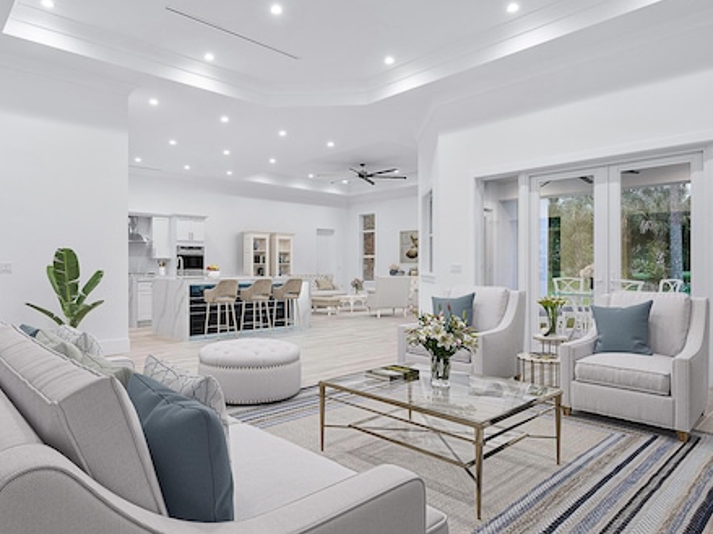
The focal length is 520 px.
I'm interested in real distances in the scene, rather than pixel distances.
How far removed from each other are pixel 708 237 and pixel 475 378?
9.76 feet

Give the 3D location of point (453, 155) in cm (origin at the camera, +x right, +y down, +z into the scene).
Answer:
(117, -137, 646)

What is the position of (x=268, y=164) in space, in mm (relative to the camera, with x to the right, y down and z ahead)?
(-1820, -2095, 10492)

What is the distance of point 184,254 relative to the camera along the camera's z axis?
10703 mm

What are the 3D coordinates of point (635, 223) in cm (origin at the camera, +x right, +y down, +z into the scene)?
(266, -42, 523)

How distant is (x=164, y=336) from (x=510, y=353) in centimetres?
494

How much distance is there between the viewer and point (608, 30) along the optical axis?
4.85 meters

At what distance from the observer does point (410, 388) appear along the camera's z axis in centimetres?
292

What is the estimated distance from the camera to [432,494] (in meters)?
2.41

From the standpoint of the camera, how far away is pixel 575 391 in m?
3.66

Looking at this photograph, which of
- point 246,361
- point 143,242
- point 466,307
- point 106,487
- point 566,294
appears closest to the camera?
point 106,487

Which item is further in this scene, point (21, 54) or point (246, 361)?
point (21, 54)

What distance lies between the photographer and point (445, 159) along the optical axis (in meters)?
6.56

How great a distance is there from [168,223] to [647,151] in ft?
28.1

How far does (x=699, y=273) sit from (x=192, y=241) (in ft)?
28.9

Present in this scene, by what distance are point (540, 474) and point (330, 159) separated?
837cm

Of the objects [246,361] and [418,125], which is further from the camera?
[418,125]

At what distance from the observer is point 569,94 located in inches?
215

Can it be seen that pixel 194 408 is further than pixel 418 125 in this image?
No

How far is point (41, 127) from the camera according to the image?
5169 millimetres

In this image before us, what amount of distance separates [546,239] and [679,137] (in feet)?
5.08

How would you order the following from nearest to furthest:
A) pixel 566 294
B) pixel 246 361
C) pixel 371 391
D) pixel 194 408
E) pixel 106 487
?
pixel 106 487 → pixel 194 408 → pixel 371 391 → pixel 246 361 → pixel 566 294

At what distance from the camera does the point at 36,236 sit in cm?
514
